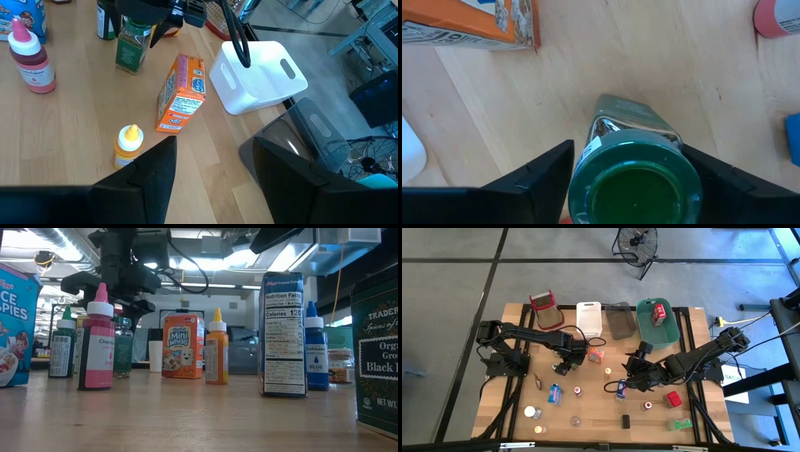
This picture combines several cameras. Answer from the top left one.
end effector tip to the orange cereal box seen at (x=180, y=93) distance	154 millimeters
